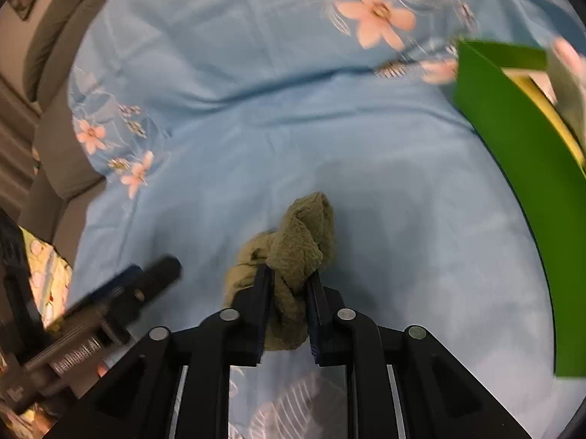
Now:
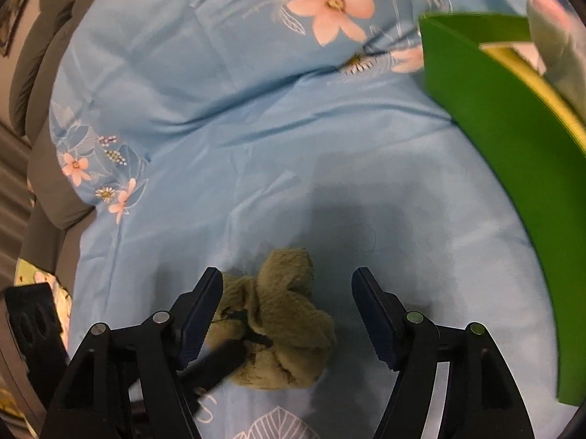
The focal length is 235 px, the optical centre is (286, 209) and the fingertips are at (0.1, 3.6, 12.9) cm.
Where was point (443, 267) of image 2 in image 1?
[455, 249]
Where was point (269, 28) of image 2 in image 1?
[316, 24]
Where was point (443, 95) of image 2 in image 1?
[469, 108]
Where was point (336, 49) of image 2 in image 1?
[375, 53]
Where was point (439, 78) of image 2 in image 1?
[467, 93]
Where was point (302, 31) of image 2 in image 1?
[347, 32]
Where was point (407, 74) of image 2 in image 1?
[436, 85]
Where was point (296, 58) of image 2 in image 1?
[337, 55]
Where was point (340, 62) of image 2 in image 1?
[375, 65]
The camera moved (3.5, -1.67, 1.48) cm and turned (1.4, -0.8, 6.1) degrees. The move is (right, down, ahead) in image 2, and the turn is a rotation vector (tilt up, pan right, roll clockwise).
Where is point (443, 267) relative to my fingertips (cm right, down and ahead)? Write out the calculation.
Match in image 1: (455, 249)
Lens distortion: too large to triangulate
Depth by eye ≈ 11.0 cm
Right of the camera ≈ 9.0 cm
Down from the camera ≈ 3.3 cm
Offset = (right, down, depth) − fingertips = (9.0, 3.3, 11.0) − (0.1, 3.6, 12.9) = (8.9, -0.3, -1.9) cm
Is that point where the fingertips would close? no
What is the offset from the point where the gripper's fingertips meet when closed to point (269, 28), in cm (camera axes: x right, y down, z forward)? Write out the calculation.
Match in image 1: (316, 24)
Lens distortion: too large to triangulate
Depth by eye ≈ 20.8 cm
Right of the camera ≈ -2.0 cm
Down from the camera ≈ -20.7 cm
Offset = (right, down, depth) − fingertips = (-2.0, -20.7, 20.8) − (0.1, 3.6, 12.9) = (-2.1, -24.3, 7.9) cm
Is that point where the fingertips would close? no
